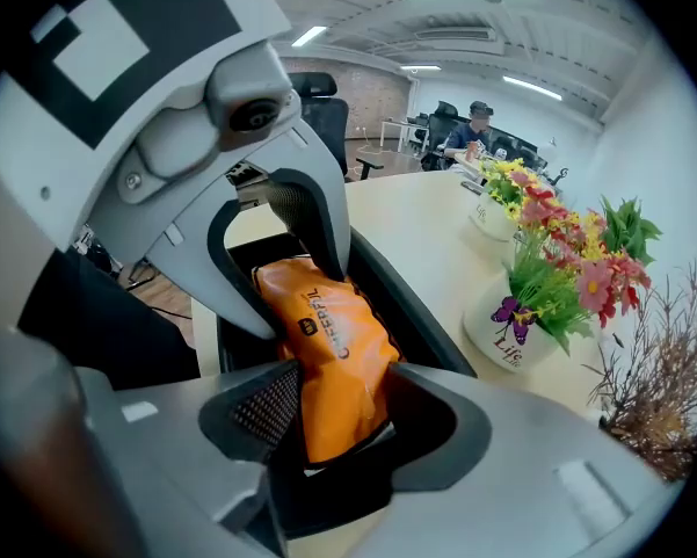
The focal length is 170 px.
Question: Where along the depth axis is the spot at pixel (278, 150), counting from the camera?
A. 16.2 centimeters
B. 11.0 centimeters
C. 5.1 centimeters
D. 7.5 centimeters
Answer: D.

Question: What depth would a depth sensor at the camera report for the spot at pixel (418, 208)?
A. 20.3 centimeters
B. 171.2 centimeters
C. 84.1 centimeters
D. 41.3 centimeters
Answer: D.

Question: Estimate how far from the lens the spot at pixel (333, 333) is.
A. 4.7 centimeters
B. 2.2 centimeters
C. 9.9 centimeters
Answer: C.

